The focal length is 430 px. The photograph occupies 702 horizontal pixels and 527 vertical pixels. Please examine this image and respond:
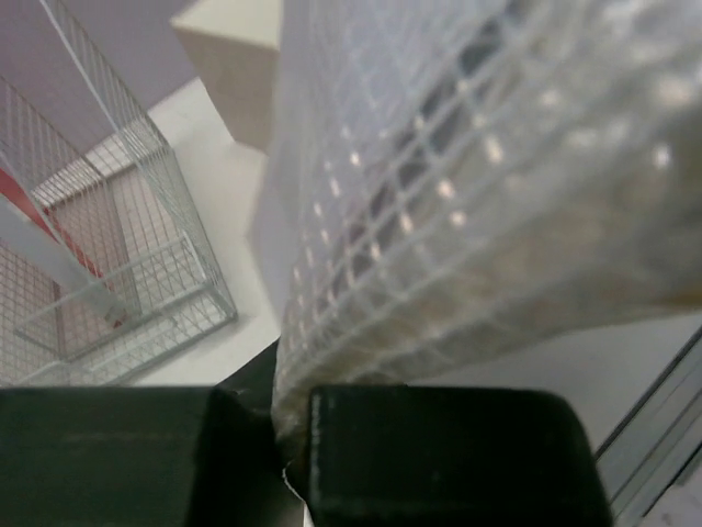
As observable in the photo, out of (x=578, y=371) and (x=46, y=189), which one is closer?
(x=578, y=371)

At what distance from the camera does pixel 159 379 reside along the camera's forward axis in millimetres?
415

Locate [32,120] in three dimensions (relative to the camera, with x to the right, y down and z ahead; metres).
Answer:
(-0.410, -0.195, 0.562)

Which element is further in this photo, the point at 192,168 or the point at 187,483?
the point at 192,168

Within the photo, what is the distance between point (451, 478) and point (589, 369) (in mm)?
367

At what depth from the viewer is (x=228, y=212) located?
1.683 ft

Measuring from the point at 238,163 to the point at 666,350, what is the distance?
489 millimetres

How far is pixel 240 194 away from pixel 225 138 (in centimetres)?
11.2

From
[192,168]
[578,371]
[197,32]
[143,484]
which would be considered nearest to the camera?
[143,484]

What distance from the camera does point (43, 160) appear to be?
0.597 meters

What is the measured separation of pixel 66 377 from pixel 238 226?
0.232 m

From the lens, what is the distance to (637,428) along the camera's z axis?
31.2 cm

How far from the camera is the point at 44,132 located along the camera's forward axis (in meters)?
0.579

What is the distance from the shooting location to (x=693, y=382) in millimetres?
319

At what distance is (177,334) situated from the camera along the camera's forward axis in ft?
1.439

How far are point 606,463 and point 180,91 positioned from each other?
2.326 feet

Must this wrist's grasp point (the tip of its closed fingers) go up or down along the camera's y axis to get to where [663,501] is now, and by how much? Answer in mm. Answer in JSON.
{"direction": "down", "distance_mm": 139}

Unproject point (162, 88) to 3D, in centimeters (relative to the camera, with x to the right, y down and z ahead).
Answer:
(-27.5, -27.4, 65.3)

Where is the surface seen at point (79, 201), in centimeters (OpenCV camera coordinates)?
(-35.9, -9.0, 58.1)

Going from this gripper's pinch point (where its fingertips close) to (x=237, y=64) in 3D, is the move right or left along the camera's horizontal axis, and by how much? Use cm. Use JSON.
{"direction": "left", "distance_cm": 10.1}

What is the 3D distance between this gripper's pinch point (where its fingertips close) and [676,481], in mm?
300

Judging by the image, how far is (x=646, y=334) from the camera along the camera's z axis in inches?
13.53

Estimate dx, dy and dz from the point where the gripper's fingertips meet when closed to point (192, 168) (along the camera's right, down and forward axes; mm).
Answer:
(-194, -148, 420)

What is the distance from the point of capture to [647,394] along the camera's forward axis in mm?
321

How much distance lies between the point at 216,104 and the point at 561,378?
468 mm

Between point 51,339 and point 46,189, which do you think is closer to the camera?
point 51,339

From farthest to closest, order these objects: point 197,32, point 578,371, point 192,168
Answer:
point 192,168, point 197,32, point 578,371
